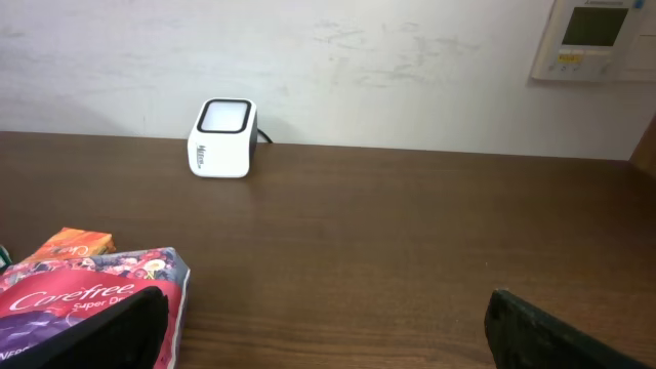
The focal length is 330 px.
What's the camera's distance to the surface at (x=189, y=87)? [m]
0.59
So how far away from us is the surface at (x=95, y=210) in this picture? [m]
0.42
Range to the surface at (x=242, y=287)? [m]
0.32
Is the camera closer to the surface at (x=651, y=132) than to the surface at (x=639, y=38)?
nope
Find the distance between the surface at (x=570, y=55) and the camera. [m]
0.52
